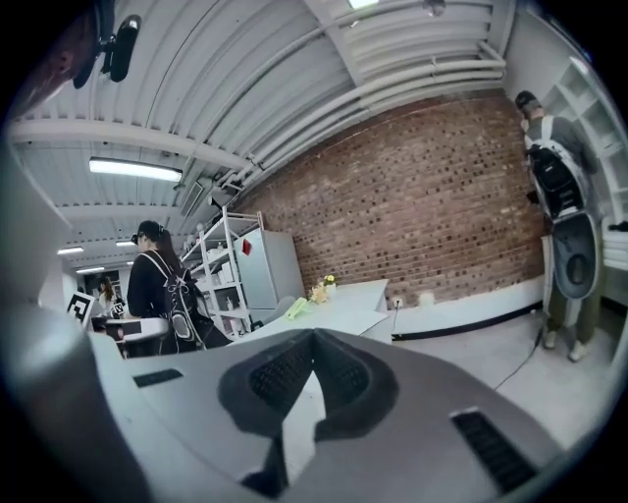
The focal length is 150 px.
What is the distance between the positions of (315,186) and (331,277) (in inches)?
46.53

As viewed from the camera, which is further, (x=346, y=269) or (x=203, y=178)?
(x=203, y=178)

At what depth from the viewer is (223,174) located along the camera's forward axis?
2216 mm

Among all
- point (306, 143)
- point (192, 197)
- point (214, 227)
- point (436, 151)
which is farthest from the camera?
point (192, 197)

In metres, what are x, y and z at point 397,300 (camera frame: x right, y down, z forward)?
(0.886, 0.485, 1.421)

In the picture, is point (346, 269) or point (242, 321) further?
point (242, 321)

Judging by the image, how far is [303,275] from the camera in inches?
78.86

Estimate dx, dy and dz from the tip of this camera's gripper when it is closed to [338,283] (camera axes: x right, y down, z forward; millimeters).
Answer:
(291, 296, 1649)

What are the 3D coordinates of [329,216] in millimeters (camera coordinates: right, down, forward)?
(178, -455, 1750)

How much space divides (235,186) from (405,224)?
252.7cm

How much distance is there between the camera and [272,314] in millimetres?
1388

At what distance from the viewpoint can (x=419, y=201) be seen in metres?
1.246

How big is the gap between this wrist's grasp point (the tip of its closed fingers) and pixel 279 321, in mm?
908

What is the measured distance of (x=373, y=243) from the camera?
59.74 inches

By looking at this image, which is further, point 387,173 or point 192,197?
point 192,197

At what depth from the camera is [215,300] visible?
2.165 meters

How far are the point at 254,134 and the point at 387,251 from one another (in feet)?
7.637

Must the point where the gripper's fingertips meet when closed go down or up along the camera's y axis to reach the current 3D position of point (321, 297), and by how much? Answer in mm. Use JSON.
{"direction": "down", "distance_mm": 270}

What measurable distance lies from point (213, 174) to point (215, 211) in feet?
2.953

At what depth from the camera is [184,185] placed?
5.531 ft

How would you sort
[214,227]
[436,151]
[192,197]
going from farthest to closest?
[192,197]
[214,227]
[436,151]

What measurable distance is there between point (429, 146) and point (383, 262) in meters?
1.343

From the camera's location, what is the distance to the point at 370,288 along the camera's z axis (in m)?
1.178

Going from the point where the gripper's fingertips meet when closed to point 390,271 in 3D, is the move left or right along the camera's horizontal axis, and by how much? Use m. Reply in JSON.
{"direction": "right", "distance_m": 0.797}

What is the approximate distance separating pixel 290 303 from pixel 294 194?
144.4cm

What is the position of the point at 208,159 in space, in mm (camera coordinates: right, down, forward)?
(-1482, -1328, 1609)

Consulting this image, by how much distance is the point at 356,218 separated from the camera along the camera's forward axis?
5.203ft
